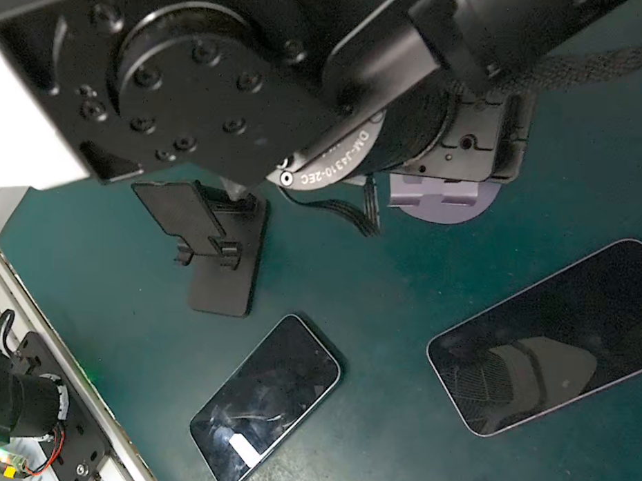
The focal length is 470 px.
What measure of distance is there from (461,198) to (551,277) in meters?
0.077

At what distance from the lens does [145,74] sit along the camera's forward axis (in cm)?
9.5

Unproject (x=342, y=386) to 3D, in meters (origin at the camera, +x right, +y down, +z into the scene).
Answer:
(0.014, 0.112, 0.391)

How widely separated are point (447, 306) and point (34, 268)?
1.675ft

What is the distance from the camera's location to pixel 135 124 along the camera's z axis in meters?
0.105

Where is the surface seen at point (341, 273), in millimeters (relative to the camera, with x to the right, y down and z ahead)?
(13, 28, 421)

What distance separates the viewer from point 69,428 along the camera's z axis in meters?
0.453

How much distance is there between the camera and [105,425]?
44.9 cm

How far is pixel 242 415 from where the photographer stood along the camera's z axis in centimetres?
40.5

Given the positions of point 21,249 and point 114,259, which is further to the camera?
point 21,249

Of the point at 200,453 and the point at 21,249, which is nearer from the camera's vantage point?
the point at 200,453

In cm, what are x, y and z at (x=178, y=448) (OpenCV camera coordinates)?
(-13.5, 18.7, 41.8)

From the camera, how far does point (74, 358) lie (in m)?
0.493

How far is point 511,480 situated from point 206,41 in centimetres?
34.1

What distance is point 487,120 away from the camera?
243 millimetres

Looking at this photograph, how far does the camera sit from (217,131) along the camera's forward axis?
0.114m

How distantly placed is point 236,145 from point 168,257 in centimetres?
40.0

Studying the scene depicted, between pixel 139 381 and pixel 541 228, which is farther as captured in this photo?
pixel 139 381

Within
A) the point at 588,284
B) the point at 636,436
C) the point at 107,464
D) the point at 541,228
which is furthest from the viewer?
the point at 107,464

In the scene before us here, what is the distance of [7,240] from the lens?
601 millimetres

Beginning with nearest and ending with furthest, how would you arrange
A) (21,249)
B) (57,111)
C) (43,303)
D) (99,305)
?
(57,111) → (99,305) → (43,303) → (21,249)

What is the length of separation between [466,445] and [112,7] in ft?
1.141
